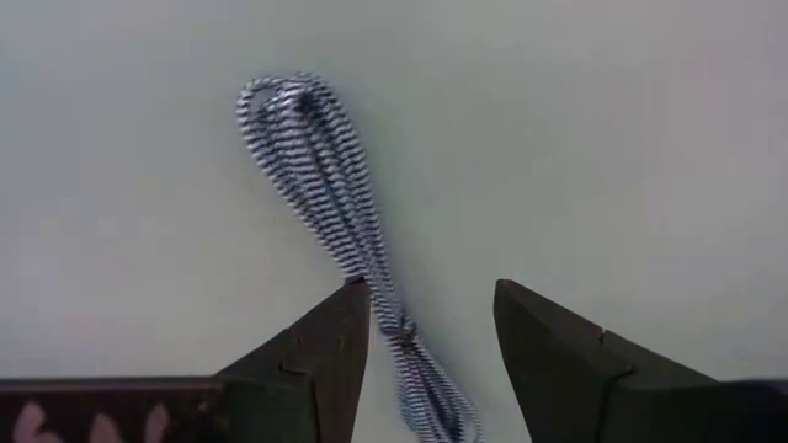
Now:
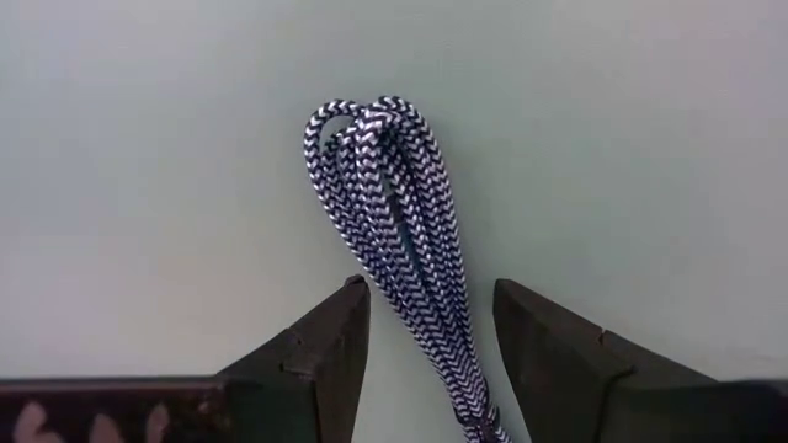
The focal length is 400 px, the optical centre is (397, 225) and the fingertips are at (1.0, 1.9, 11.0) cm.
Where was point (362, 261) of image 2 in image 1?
[303, 218]
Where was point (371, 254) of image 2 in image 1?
[305, 207]
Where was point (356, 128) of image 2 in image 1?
[278, 97]
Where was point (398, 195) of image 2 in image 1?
[318, 151]
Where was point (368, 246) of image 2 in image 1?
[302, 200]
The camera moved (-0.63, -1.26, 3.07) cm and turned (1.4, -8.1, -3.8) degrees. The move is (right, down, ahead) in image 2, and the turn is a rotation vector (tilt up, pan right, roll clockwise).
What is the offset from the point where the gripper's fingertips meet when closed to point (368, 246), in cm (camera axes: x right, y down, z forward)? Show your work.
Same point in image 1: (302, 200)
Lens distortion: small
With the camera's turn undone = (302, 200) rotated by (-1.4, 8.1, 3.8) degrees = (362, 206)
Shift in y = 206 − 246 = -40 px
Pixels from centre = 206 − 225 = -19 px
Depth = (focal length × move down − pixels from centre × move ahead) ÷ shift = (400 × (-1.26) − (-19) × 3.07) ÷ (-40) = (-504 − (-58.33)) ÷ (-40) = -445.67 ÷ (-40) = 11.1 cm
Right of the camera = (x − centre x) × depth ÷ focal length = (368 − 397) × 11.1 ÷ 400 = -0.8 cm
Down from the camera = (y − centre y) × depth ÷ focal length = (246 − 225) × 11.1 ÷ 400 = 0.6 cm
Offset = (right, down, depth) − fingertips = (-0.8, 0.6, 11.1) − (1.0, 1.9, 11.0) = (-1.8, -1.3, 0.1) cm
Is that point where the fingertips would close? maybe
